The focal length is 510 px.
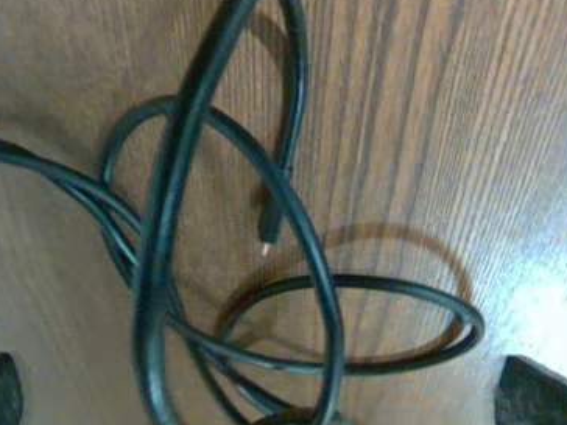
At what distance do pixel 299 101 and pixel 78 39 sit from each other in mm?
78

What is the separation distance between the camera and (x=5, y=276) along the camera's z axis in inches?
9.98

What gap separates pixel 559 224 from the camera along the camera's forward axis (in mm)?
191

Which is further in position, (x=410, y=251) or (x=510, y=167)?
(x=410, y=251)

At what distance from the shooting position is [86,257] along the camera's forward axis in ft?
0.776

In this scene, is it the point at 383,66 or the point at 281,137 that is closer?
the point at 383,66

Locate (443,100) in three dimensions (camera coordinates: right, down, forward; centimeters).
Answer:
(5.2, -3.7, 16.5)

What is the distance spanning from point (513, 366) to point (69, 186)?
167 mm

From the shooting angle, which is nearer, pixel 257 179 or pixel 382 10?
pixel 382 10

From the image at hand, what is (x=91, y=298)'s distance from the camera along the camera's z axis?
0.255 meters

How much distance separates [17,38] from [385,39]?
124 mm

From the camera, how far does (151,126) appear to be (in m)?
0.185

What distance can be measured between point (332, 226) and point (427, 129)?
0.181 feet

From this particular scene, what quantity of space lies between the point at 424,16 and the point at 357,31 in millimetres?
20

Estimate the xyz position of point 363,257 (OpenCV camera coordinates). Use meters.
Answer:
(0.033, 0.019, 0.214)

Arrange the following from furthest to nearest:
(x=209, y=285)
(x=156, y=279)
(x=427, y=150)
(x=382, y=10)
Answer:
(x=209, y=285), (x=427, y=150), (x=382, y=10), (x=156, y=279)

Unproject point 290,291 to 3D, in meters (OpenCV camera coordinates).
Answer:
(0.003, 0.036, 0.233)

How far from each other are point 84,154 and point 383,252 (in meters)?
0.127

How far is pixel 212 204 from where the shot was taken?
206 millimetres

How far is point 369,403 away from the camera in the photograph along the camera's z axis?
28.3cm

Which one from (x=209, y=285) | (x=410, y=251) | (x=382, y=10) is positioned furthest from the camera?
(x=209, y=285)

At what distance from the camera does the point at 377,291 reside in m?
0.226

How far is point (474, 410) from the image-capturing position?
0.899 feet
